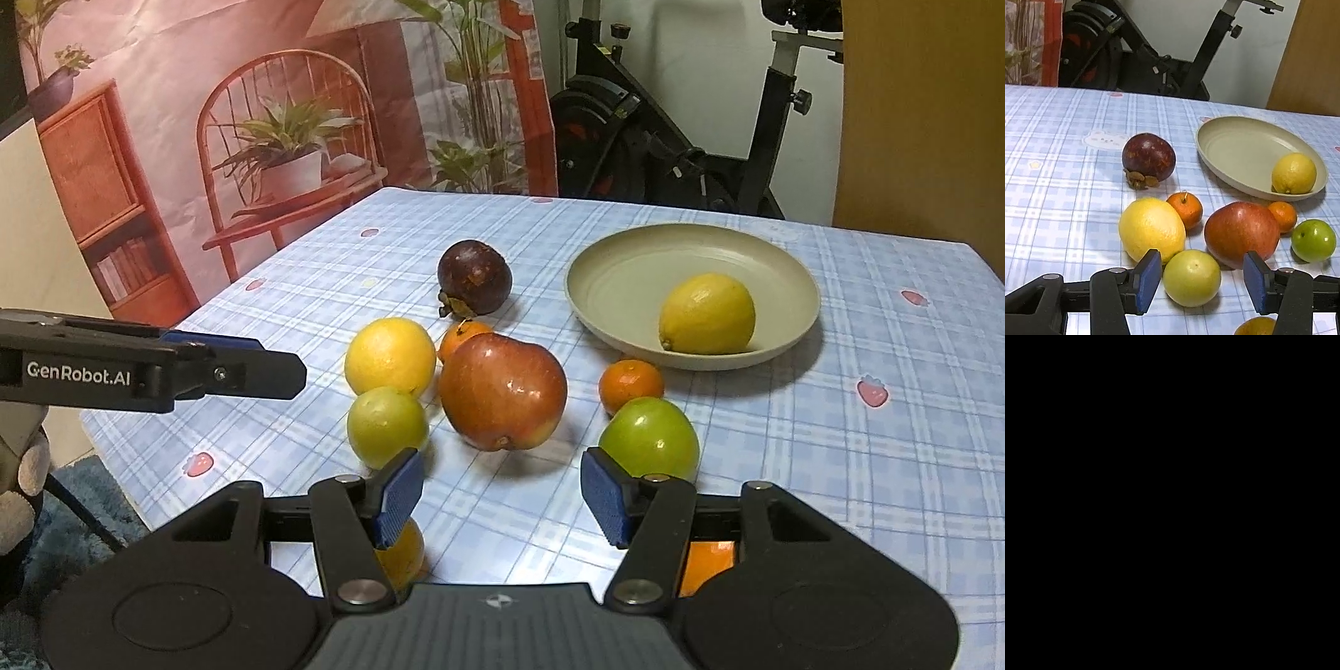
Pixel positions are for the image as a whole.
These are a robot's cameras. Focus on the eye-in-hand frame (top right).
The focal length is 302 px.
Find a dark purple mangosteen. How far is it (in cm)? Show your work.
Location: (1149, 157)
Endpoints: (1143, 132), (1154, 187)
Size in pixels = √((1154 - 1143)² + (187 - 132)²) = 56 px
True size ≈ 6.0 cm
Depth = focal length · true size / size in pixels = 302 · 6.0 / 56 = 32.4 cm
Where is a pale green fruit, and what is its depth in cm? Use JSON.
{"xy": [1192, 278], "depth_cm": 21.6}
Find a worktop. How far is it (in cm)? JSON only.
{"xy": [1005, 171], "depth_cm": 30.8}
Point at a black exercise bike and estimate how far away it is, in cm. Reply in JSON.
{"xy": [1131, 35], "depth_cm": 108.2}
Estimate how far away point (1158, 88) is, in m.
1.173
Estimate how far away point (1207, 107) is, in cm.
56.5
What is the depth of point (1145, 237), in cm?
23.0
